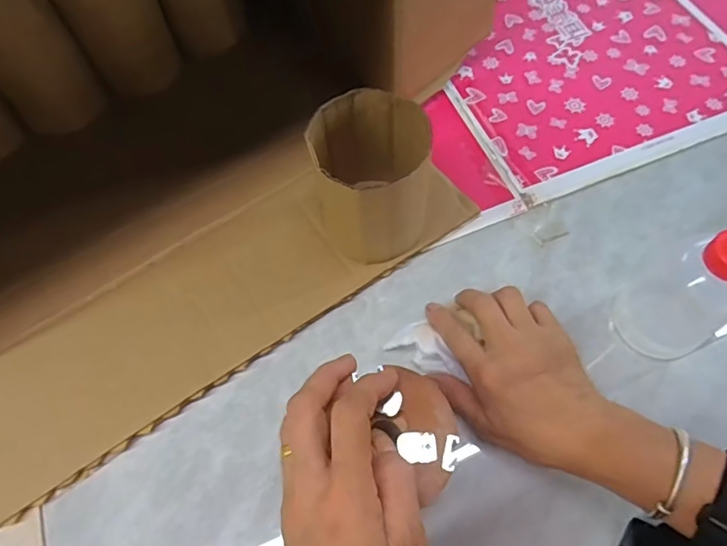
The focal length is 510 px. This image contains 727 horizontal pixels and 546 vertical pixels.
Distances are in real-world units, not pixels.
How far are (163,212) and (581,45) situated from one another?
452 millimetres

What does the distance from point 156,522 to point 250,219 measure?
24.4 cm

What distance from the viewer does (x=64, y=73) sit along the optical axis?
462 millimetres

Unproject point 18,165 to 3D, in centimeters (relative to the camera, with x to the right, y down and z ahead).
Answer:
(-34.4, -10.7, 51.0)

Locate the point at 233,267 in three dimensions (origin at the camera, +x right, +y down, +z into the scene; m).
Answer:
(-0.109, -0.005, 0.432)

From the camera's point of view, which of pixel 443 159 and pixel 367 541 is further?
pixel 443 159

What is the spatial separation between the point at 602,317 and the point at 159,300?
0.354 metres

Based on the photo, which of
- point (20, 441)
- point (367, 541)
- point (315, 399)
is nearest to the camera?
point (367, 541)

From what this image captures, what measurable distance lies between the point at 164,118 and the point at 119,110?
0.044 metres

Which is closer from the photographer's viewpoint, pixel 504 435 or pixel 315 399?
pixel 315 399

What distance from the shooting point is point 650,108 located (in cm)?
49.2

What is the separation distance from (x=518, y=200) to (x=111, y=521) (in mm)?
403

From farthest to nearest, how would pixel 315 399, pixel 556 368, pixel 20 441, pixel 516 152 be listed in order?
pixel 516 152
pixel 20 441
pixel 556 368
pixel 315 399

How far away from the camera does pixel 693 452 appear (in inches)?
11.48

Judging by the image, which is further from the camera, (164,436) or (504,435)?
(164,436)

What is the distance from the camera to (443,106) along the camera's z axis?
0.506 meters

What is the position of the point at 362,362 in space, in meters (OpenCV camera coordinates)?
(-0.001, 0.069, 0.397)

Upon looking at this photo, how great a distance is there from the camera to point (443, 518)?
1.143ft

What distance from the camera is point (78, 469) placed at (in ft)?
1.216

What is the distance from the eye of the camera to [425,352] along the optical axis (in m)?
0.378

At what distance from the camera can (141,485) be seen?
1.207ft

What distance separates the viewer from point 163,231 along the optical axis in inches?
18.01

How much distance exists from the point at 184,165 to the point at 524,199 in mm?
323
